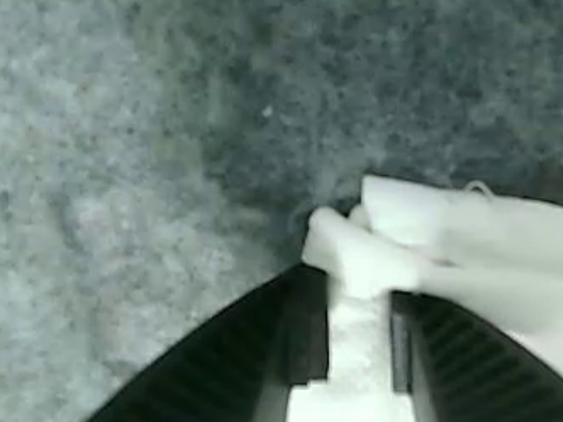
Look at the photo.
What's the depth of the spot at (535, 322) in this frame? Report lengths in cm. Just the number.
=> 13.2
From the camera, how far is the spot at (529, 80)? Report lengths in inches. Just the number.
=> 5.1
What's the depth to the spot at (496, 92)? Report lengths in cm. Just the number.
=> 13.1
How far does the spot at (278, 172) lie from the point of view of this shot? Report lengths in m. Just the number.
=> 0.141
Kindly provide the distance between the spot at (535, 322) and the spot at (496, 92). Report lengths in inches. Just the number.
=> 1.6
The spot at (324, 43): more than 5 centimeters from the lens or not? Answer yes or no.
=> yes
